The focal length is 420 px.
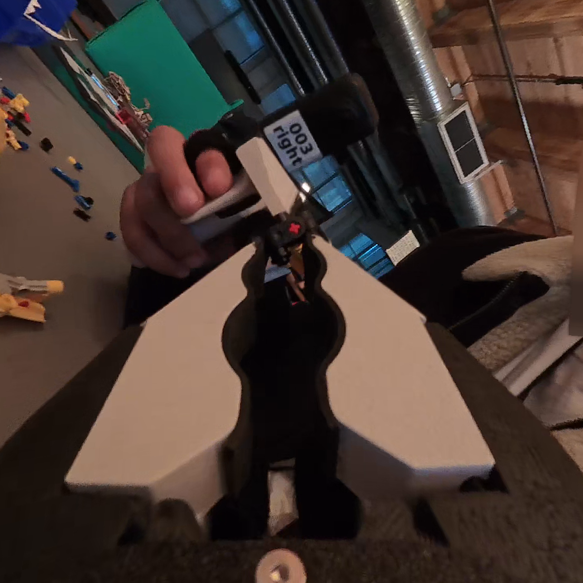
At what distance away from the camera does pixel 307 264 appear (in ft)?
0.42

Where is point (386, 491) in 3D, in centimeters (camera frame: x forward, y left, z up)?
(6.8, -1.5, -3.1)

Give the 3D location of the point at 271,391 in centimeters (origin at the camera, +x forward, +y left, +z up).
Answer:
(42.1, 2.1, -9.8)

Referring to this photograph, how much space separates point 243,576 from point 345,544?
0.01 metres

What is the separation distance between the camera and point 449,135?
387.5cm

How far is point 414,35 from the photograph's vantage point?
3.44 metres

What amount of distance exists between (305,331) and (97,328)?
0.690ft

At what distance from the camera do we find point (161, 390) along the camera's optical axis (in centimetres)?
7.9

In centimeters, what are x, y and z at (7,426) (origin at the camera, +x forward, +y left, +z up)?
(16.9, 11.3, -5.3)

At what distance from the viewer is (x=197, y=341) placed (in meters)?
0.09

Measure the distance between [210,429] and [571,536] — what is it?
0.05 meters

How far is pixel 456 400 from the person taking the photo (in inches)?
3.04

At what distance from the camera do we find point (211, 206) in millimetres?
216

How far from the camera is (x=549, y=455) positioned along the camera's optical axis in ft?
0.23

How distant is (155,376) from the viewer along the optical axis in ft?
0.27

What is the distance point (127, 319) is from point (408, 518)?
295 millimetres
